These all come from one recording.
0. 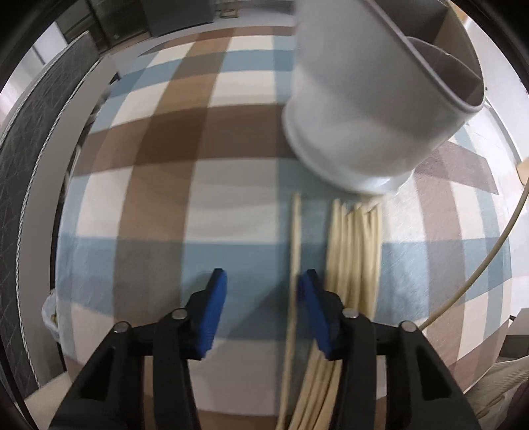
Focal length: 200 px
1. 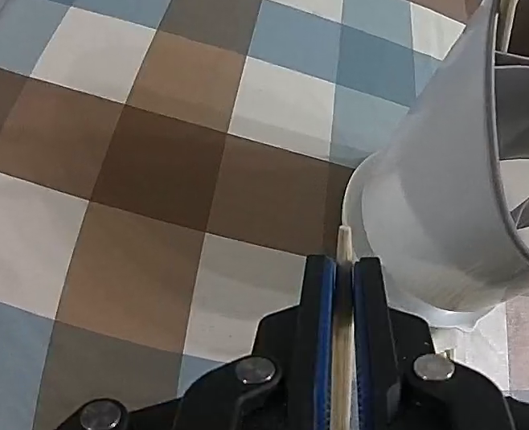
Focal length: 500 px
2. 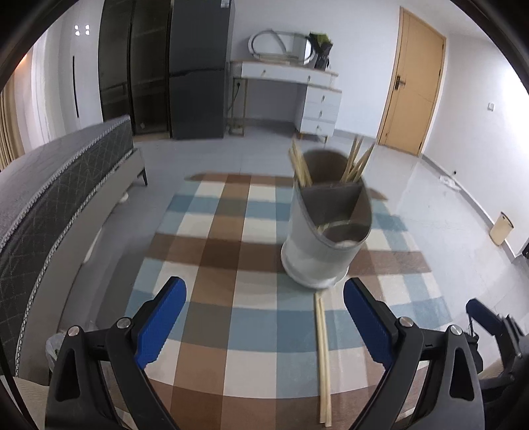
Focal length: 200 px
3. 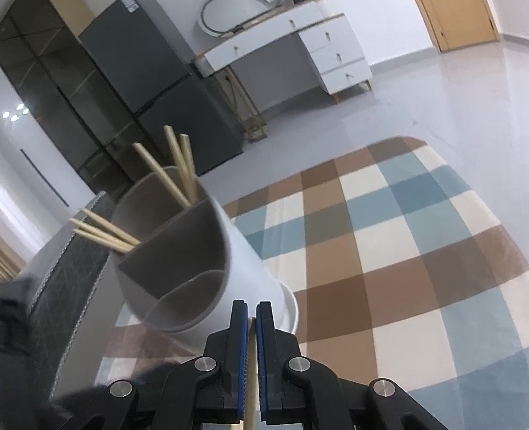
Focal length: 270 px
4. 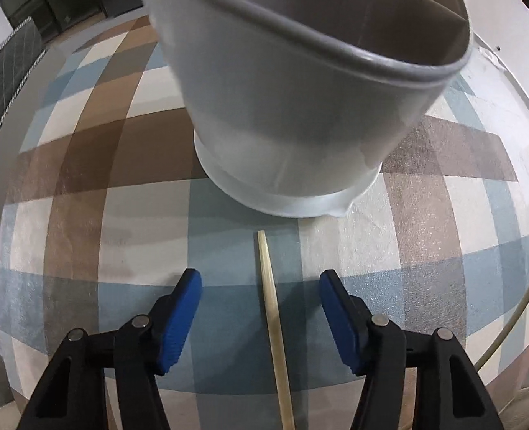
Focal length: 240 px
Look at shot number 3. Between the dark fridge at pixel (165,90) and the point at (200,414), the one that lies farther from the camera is the dark fridge at pixel (165,90).
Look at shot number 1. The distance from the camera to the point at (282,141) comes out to 292 millimetres.
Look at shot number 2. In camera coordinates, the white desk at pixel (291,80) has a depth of 1371 millimetres.
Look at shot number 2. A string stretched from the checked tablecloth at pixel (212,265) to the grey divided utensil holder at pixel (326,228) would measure 188 millimetres.
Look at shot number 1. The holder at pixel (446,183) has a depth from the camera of 179 millimetres.
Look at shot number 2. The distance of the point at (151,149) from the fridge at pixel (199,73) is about 758 millimetres.
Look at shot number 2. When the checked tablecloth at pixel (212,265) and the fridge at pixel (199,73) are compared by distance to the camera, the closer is the checked tablecloth.
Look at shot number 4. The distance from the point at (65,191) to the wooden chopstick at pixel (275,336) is 182 millimetres.
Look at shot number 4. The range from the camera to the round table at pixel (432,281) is 122 millimetres.
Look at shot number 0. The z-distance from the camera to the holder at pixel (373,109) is 67 millimetres.
